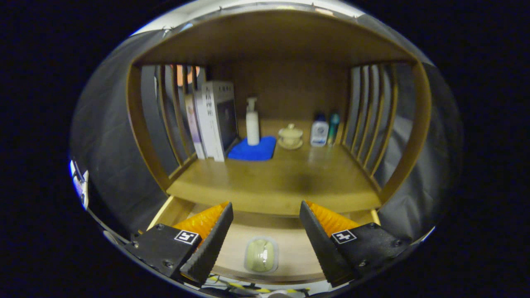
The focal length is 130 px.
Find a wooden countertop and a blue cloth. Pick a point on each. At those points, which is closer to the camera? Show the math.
Wooden countertop: at (273, 181), depth ≈ 30.9 cm
Blue cloth: at (253, 149), depth ≈ 43.1 cm
Depths: 30.9 < 43.1
Closer: wooden countertop
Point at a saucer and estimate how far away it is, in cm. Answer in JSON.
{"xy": [290, 147], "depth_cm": 44.3}
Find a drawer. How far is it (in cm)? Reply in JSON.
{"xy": [173, 208], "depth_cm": 25.2}
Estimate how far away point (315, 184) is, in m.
0.291
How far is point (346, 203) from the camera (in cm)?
22.4
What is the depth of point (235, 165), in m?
0.376
